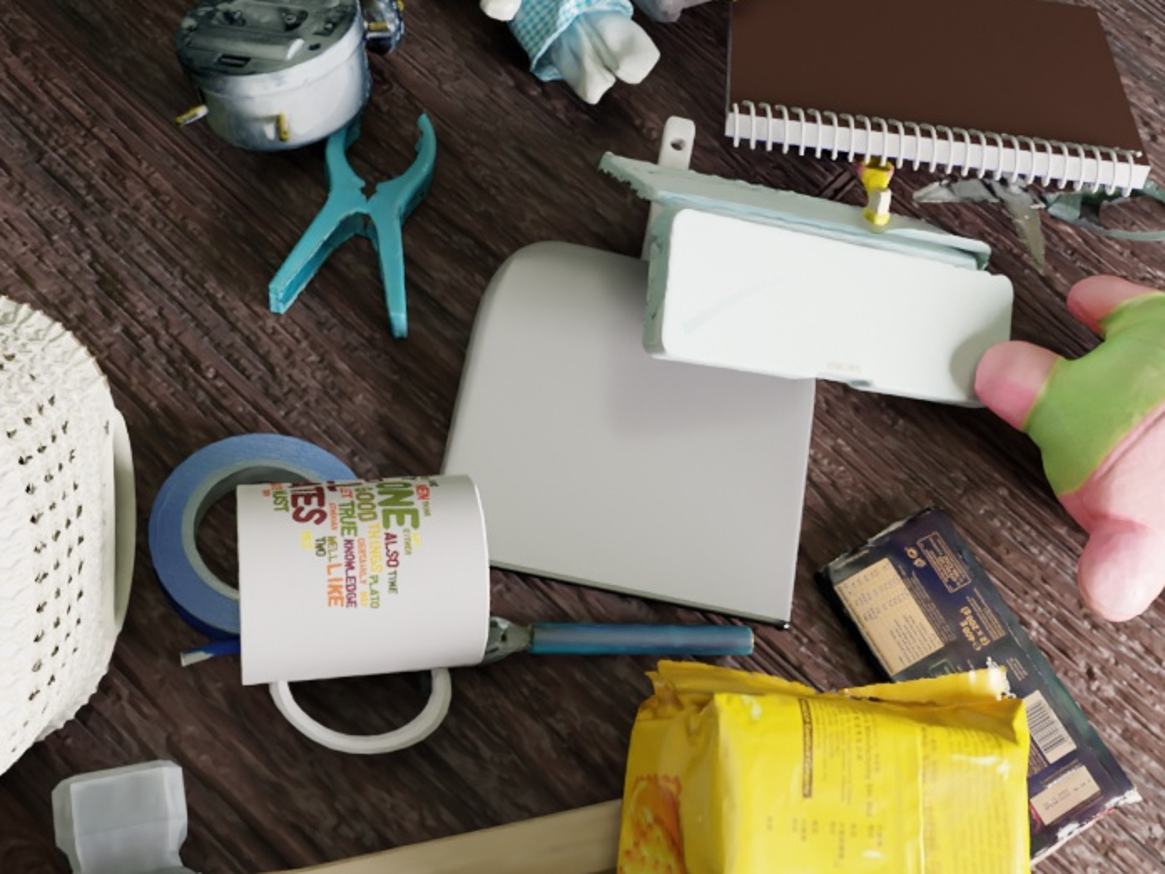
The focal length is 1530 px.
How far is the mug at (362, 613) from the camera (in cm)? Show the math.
Endpoints: (362, 481), (362, 755)
Real size ~ 10.6 cm
Size in pixels = 755 - 481 = 274 px
Distance from the camera = focal length * real size / size in pixels = 1530 * 10.6 / 274 = 59.2 cm
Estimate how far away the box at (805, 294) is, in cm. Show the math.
Endpoints: (605, 156), (974, 403)
Real size ~ 21.0 cm
Size in pixels = sqrt((974 - 605)**2 + (403 - 156)**2) = 444 px
Distance from the camera = focal length * real size / size in pixels = 1530 * 21.0 / 444 = 72.4 cm
